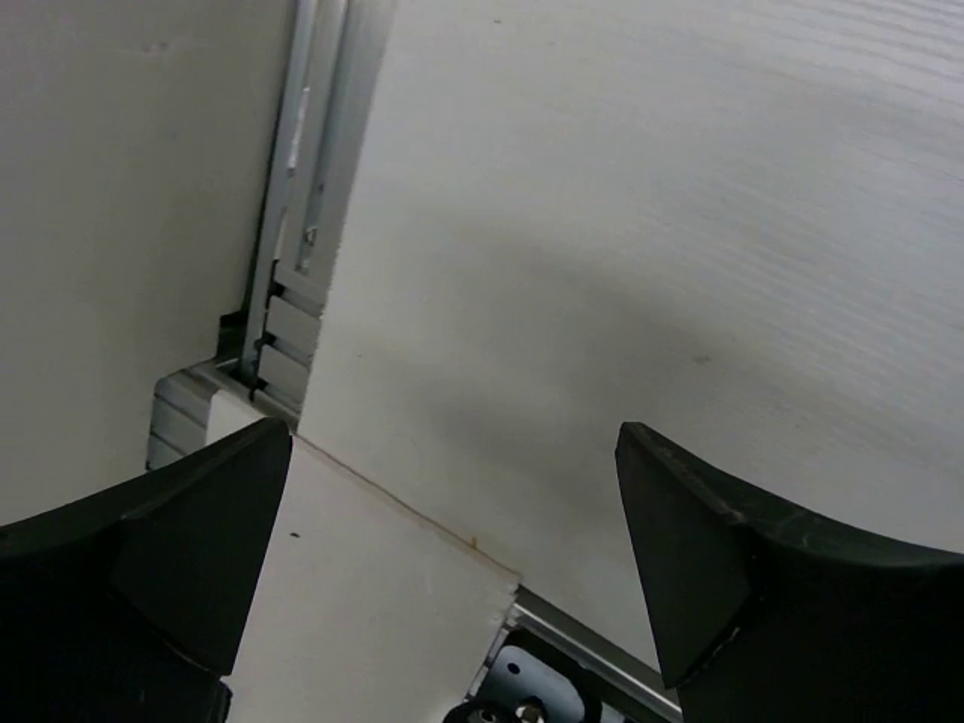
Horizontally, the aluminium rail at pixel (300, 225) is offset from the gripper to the left.
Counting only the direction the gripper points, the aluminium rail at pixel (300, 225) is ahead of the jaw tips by 15.2 cm.
